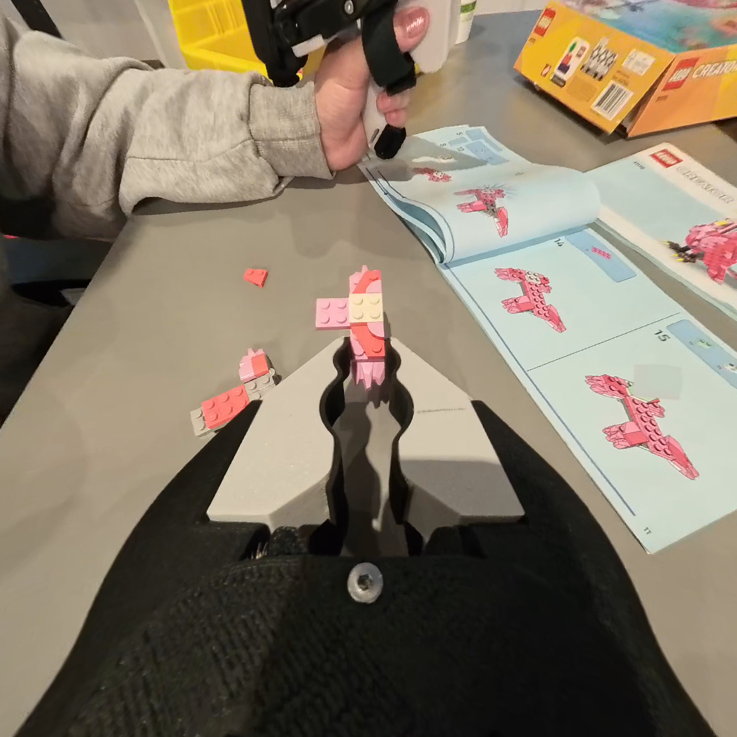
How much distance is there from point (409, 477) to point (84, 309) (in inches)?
10.75

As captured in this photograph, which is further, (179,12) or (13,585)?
(179,12)

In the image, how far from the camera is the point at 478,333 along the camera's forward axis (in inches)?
7.80

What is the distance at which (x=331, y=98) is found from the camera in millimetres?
236

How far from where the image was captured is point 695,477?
148 mm

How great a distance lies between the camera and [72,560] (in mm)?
142

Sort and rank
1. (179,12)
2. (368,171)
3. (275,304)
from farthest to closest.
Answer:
(179,12) > (368,171) > (275,304)

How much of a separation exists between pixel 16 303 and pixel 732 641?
19.07 inches

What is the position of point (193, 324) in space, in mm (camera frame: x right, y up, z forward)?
(-121, 30, 213)

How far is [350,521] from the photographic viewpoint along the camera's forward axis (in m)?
0.146

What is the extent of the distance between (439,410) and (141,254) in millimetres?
283

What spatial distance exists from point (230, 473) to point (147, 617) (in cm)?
2.8

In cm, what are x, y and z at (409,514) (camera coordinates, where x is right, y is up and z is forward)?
(1.0, -3.4, 7.3)

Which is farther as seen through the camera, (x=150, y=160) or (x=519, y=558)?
(x=150, y=160)

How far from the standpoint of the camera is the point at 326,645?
1.72 inches

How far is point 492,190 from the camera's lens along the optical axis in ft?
0.757

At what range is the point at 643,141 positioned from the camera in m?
0.307

